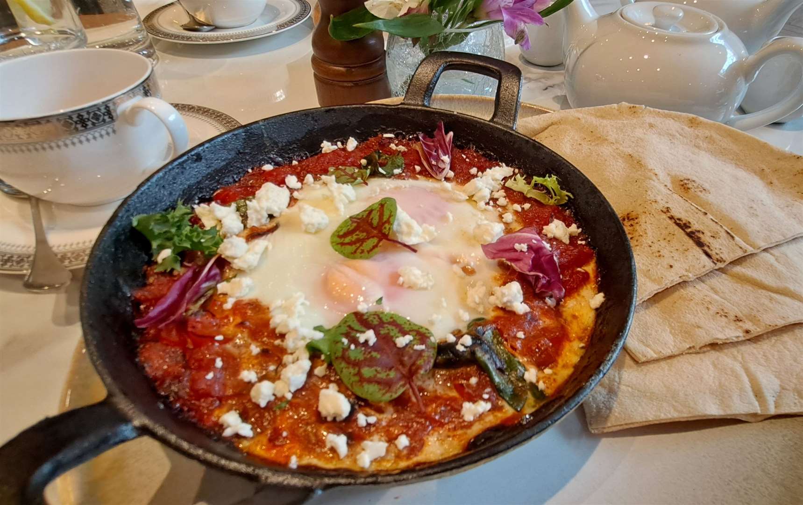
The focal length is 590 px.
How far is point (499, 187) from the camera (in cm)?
30.5
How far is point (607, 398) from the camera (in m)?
0.233
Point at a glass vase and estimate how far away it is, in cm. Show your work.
Location: (445, 42)
Endpoints: (387, 67), (503, 54)
Apparent span = sqrt((503 - 387)^2 + (67 - 54)^2) = 117 px
True span ≈ 7.6 cm
Distance from the camera = focal length * true span / apparent span = 590 * 7.6 / 117 = 38.3 cm
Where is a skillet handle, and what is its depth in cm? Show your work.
Location: (469, 64)
Endpoints: (413, 74), (520, 91)
Apparent span = sqrt((520 - 413)^2 + (91 - 74)^2) = 108 px
True span ≈ 5.7 cm
Distance from the camera = focal length * true span / apparent span = 590 * 5.7 / 108 = 31.1 cm
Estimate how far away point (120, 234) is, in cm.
24.7
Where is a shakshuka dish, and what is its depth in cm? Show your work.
Location: (367, 303)
Endpoints: (139, 332), (595, 274)
Apparent span = sqrt((595 - 139)^2 + (332 - 274)^2) = 460 px
True span ≈ 19.4 cm
Distance from the camera = focal length * true span / apparent span = 590 * 19.4 / 460 = 24.9 cm
